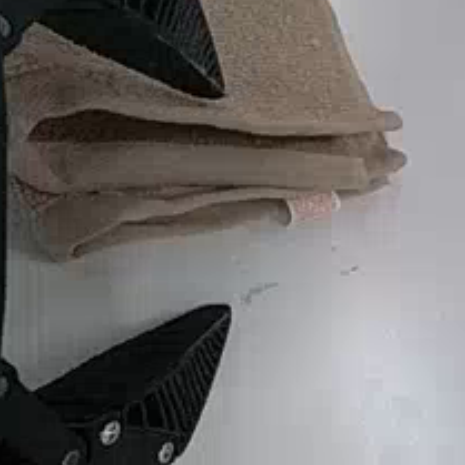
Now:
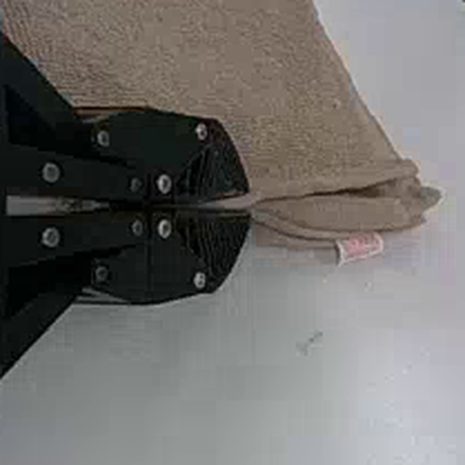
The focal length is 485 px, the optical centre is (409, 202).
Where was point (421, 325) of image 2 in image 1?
[378, 284]
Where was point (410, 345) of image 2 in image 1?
[363, 304]
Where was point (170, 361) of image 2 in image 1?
[92, 301]
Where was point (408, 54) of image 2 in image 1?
out of view
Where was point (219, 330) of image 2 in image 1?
[152, 272]
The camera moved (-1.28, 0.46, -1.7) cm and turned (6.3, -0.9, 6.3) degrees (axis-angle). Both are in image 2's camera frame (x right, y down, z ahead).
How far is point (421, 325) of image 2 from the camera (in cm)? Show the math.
Match in image 1: (378, 284)
Lens distortion: small
With the camera's turn undone = (378, 284) rotated by (-6.3, 0.9, -6.3) degrees = (397, 343)
Shift in x = 397 - 421 = -24 px
Pixels from centre = 397 - 409 = -12 px
Depth = (focal length · move right - pixels from centre · move ahead) / shift = (485 · (-1.28) - (-12) · (-1.7)) / (-24) = (-620.8 - 20.4) / (-24) = -641.2 / (-24) = 26.7 cm
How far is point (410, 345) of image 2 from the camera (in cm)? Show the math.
Match in image 1: (363, 304)
Lens distortion: small
With the camera's turn undone = (363, 304) rotated by (-6.3, 0.9, -6.3) degrees = (384, 365)
Shift in x = 384 - 410 = -26 px
Pixels from centre = 384 - 409 = -25 px
Depth = (focal length · move right - pixels from centre · move ahead) / shift = (485 · (-1.28) - (-25) · (-1.7)) / (-26) = (-620.8 - 42.5) / (-26) = -663.3 / (-26) = 25.5 cm
